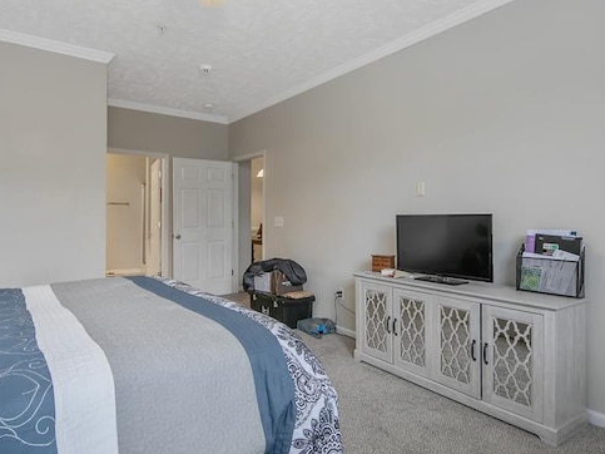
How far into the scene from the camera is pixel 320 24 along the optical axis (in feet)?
10.1

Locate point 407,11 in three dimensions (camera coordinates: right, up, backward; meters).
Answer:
(0.75, 1.54, -2.91)

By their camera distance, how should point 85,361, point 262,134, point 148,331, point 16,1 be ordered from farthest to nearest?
point 262,134 > point 16,1 > point 148,331 > point 85,361

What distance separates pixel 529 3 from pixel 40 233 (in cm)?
400

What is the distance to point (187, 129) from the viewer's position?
552 centimetres

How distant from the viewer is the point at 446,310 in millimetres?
2676

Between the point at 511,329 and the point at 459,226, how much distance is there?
2.43 ft

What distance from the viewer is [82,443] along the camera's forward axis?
94 cm

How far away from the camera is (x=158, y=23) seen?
2984 millimetres

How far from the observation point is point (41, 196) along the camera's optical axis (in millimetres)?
3302

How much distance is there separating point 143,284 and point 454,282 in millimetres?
2010

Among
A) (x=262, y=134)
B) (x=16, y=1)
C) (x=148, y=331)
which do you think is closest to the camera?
(x=148, y=331)

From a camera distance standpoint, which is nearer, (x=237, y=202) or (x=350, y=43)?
(x=350, y=43)

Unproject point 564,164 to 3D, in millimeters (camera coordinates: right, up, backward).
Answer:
(1547, 372, -2513)

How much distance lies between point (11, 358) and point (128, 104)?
4.57m

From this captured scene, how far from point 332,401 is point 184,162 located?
4575mm

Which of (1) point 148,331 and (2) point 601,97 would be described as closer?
(1) point 148,331

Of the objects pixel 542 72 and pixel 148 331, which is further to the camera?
pixel 542 72

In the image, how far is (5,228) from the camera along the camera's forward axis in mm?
3147

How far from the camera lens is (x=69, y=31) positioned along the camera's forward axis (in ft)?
10.1

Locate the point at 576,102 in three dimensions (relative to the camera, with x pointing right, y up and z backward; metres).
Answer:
(1.59, 0.73, -2.46)

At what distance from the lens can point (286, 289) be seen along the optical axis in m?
4.30

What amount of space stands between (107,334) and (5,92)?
2.94 metres
